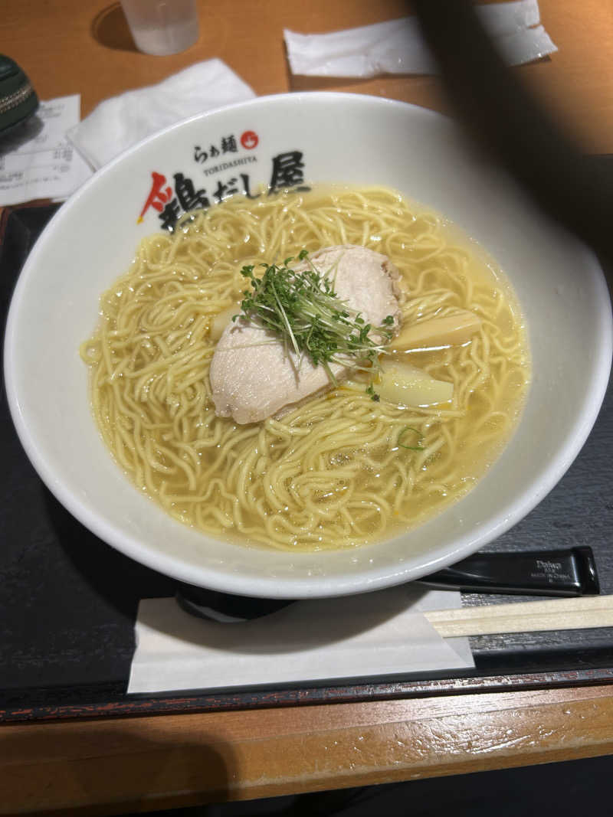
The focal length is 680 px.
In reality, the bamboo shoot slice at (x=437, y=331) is 0.5 inches wide.
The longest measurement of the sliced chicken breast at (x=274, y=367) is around 3.5 inches.
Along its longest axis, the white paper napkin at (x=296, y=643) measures 4.2 inches.
